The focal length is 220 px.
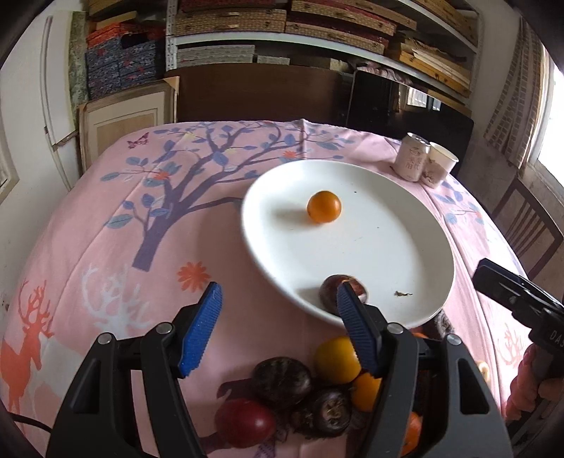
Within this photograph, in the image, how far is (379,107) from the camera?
2.906 ft

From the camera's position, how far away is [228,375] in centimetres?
13.4

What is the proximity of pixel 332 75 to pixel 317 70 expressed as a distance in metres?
0.08

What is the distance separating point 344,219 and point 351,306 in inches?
7.19

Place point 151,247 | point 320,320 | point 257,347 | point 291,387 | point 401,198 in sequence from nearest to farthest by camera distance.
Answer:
point 291,387 → point 257,347 → point 320,320 → point 151,247 → point 401,198

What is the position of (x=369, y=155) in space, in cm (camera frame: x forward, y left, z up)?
(42.8, -20.1, 16.9)

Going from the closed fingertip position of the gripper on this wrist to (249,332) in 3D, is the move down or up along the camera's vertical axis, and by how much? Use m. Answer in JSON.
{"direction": "down", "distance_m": 0.046}

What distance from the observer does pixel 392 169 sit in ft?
1.32

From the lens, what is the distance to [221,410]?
0.10 m

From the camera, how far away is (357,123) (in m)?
0.95

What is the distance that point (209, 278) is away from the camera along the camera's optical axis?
191mm

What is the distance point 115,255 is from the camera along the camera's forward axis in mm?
189

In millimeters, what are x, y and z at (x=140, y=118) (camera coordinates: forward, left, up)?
(811, 694, 567)

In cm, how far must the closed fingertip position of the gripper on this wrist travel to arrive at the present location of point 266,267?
3.7

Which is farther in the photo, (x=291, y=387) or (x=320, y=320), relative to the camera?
(x=320, y=320)

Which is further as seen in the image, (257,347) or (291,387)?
(257,347)

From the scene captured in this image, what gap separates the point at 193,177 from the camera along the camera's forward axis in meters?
0.30

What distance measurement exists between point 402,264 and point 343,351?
5.60 inches

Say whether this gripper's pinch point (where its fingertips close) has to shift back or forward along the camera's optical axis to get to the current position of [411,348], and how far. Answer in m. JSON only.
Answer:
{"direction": "back", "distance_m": 0.073}

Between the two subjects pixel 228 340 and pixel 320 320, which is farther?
pixel 320 320

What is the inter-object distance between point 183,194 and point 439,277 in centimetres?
33.5

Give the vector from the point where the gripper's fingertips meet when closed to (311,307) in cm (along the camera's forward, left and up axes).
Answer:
(1.4, -2.3, -1.8)

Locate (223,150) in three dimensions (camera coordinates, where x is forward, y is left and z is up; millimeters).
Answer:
(370, 102, 148)

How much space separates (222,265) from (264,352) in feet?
0.30

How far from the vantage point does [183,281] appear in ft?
0.61

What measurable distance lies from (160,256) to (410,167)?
0.44 meters

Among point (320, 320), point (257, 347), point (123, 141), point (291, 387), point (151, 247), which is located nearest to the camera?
point (291, 387)
